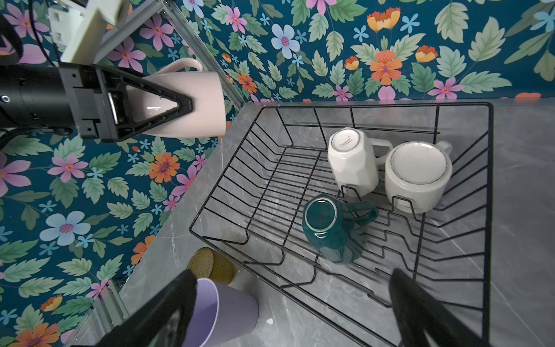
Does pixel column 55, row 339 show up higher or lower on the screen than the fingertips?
lower
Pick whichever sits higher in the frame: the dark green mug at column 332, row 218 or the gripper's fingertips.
the dark green mug at column 332, row 218
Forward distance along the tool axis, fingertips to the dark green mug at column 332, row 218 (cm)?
14.3 cm
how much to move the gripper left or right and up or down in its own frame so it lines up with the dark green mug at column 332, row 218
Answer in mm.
60 mm to the right, 84 mm down
